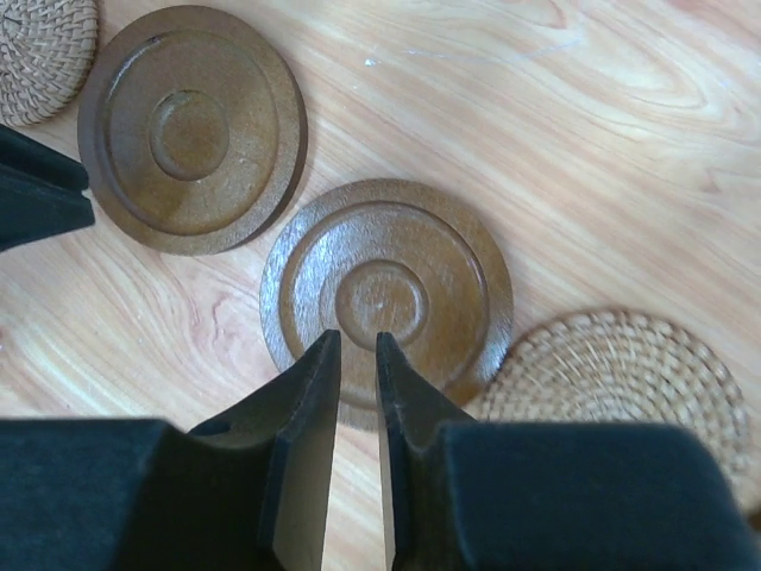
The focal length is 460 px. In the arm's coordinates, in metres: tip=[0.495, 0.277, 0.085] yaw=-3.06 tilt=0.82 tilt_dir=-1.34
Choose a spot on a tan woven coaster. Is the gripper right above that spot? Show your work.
Tan woven coaster: pixel (601, 365)
Going straight down, the gripper lands at: (381, 320)
Gap right in the image ≈ 0.091 m
Gap up in the image ≈ -0.017 m
Image right, in the arm's axes = (cos(yaw), sin(yaw)) = (cos(-3.06), sin(-3.06)) = (-0.997, -0.082)
Image up, in the arm's axes = (-sin(yaw), cos(yaw)) = (0.082, -0.997)
Move = gap right × image right + gap up × image up = 0.091 × (-0.997, -0.082) + (-0.017) × (0.082, -0.997) = (-0.092, 0.009) m
New position = tip + move = (0.495, 0.277) + (-0.092, 0.009) = (0.403, 0.286) m
Length of the move = √((-0.092)² + 0.009²) = 0.092 m
Lined up (within 0.02 m)? 0.092 ≥ 0.02, so no
